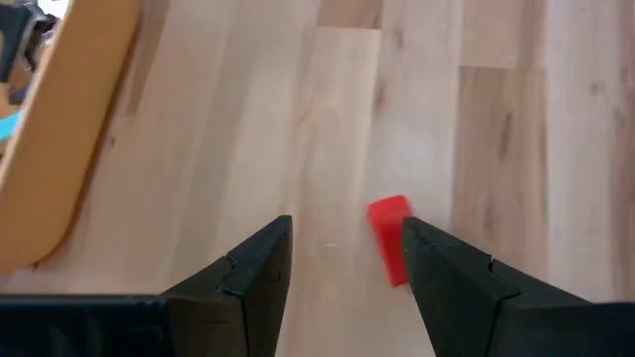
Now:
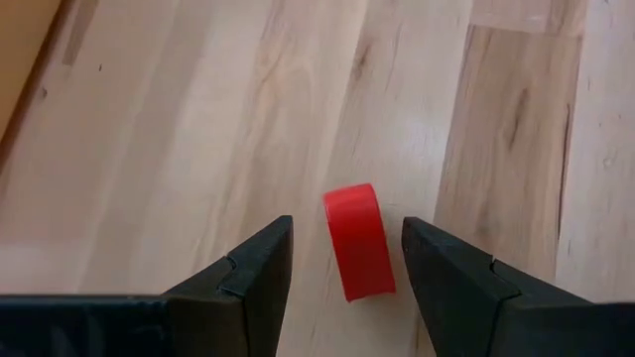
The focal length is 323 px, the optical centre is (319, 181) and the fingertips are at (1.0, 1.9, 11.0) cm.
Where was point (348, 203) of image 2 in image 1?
[386, 211]
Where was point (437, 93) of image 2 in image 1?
[440, 121]
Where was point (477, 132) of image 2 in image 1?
[475, 149]
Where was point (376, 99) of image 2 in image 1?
[394, 129]
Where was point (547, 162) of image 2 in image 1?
[531, 168]
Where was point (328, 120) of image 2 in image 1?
[358, 147]
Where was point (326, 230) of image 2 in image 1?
[370, 232]
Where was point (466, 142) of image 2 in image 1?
[467, 157]
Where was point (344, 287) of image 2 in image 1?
[390, 274]
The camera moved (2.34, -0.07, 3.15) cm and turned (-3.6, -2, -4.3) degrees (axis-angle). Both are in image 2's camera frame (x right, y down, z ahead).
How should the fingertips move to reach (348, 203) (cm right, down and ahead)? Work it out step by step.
In image 1: (386, 211)
Lens distortion: small
Without the rotation = (386, 211) rotated by (3.6, 2, 4.3) degrees = (396, 196)
Disparity in x = 396 - 348 = 48 px
Pixels from centre = 396 - 319 = 77 px
Depth = (focal length × move right - pixels from centre × move ahead) / disparity = (323 × 2.34 - 77 × 3.15) / 48 = (755.82 - 242.55) / 48 = 513.27 / 48 = 10.7 cm
Right of the camera = (x - centre x) × depth / focal length = (348 - 319) × 10.7 / 323 = 1.0 cm
Down from the camera = (y - centre y) × depth / focal length = (203 - 181) × 10.7 / 323 = 0.7 cm
From the fingertips = (right, down, depth) - fingertips = (1.0, 0.7, 10.7) - (1.0, 1.9, 11.0) = (0.0, -1.2, -0.3) cm
Would closing now pinch that exact spot? maybe
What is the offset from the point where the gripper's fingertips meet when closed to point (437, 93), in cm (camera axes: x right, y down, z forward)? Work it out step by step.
In image 1: (440, 121)
Lens distortion: small
Without the rotation = (440, 121) rotated by (3.6, 2, 4.3) degrees = (460, 109)
Disparity in x = 460 - 437 = 23 px
Pixels from centre = 460 - 319 = 141 px
Depth = (focal length × move right - pixels from centre × move ahead) / disparity = (323 × 2.34 - 141 × 3.15) / 23 = (755.82 - 444.15) / 23 = 311.67 / 23 = 13.6 cm
Right of the camera = (x - centre x) × depth / focal length = (437 - 319) × 13.6 / 323 = 5.0 cm
Down from the camera = (y - centre y) × depth / focal length = (93 - 181) × 13.6 / 323 = -3.7 cm
From the fingertips = (right, down, depth) - fingertips = (5.0, -3.7, 13.6) - (1.0, 1.9, 11.0) = (4.0, -5.6, 2.6) cm
Would closing now pinch that exact spot? no
